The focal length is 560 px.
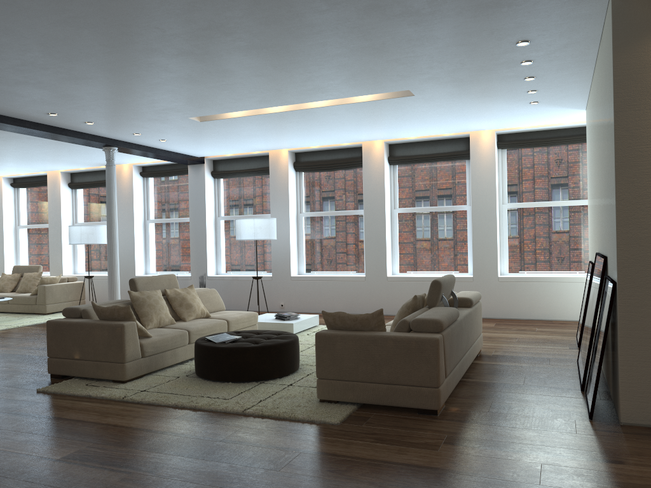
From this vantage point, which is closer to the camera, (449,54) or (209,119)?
(449,54)

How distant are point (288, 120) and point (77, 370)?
4.19 m

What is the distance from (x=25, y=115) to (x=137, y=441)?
16.7ft

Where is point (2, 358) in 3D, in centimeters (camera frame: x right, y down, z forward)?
(-389, 138, 680)

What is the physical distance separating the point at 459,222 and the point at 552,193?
60.1 inches

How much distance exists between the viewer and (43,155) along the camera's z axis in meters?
10.3

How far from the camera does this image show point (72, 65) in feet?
17.1

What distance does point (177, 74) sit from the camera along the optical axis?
5.54 m

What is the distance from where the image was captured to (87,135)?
836cm

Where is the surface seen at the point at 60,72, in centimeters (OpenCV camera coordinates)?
(-254, -164, 541)

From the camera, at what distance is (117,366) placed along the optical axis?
5.33 metres

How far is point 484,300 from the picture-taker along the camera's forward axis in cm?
910

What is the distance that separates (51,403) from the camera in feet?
15.7

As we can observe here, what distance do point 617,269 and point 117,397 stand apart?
4.09m

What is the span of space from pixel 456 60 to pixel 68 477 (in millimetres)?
4606

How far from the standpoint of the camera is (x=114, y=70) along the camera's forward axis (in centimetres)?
539

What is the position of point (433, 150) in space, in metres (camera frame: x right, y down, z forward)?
(1.86, -1.61, 9.67)

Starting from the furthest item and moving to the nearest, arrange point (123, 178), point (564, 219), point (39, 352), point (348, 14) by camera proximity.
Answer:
1. point (123, 178)
2. point (564, 219)
3. point (39, 352)
4. point (348, 14)

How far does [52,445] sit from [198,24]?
125 inches

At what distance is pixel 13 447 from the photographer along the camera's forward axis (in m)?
3.76

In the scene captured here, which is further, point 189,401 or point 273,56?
point 273,56

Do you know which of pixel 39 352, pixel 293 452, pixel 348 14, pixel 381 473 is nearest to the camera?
pixel 381 473

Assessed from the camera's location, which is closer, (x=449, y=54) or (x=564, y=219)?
(x=449, y=54)
